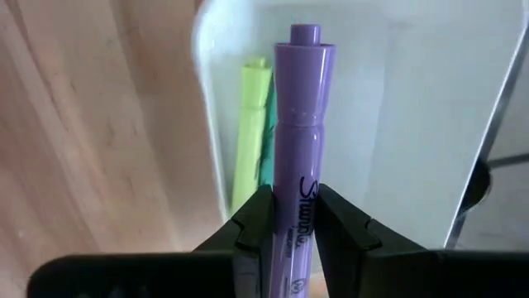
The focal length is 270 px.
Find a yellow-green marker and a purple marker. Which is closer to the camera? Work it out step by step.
Yellow-green marker: pixel (252, 124), depth: about 15.5 cm
Purple marker: pixel (302, 124), depth: about 8.1 cm
Depths: 8.1 < 15.5
Closer: purple marker
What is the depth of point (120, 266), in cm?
3.6
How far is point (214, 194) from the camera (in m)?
0.21
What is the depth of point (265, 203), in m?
0.09
